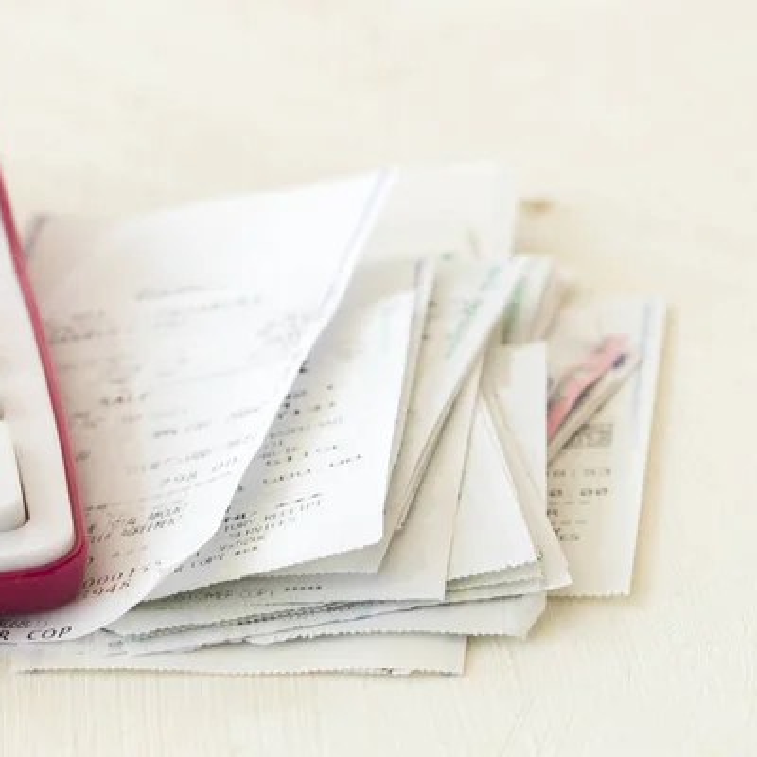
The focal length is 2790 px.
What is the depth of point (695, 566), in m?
0.36
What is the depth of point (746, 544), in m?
0.36
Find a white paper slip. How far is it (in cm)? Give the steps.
Position in the image: (182, 364)
Endpoints: (27, 640), (265, 193)
Apparent size = sqrt((265 - 27)^2 + (640 - 193)^2) = 506 px
True size: about 7.2 cm
Depth = focal length * true size / apparent size = 2790 * 7.2 / 506 = 39.7 cm
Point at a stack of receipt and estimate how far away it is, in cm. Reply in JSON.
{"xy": [334, 430], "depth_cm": 36.9}
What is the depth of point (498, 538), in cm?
35.1
